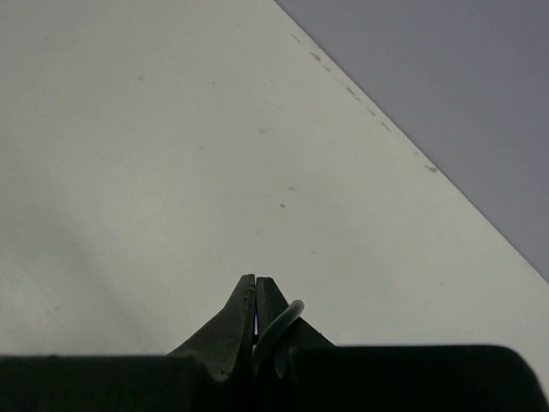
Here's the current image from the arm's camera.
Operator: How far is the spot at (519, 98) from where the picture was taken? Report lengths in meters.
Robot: about 0.424 m
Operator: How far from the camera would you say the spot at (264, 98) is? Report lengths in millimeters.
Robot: about 567 mm
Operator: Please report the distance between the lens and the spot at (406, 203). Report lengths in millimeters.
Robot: about 543 mm
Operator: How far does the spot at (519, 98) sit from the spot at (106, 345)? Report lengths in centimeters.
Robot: about 50.7 cm
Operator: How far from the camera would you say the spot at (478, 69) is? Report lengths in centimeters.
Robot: about 44.1 cm
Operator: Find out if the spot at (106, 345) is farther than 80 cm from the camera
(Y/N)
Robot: N
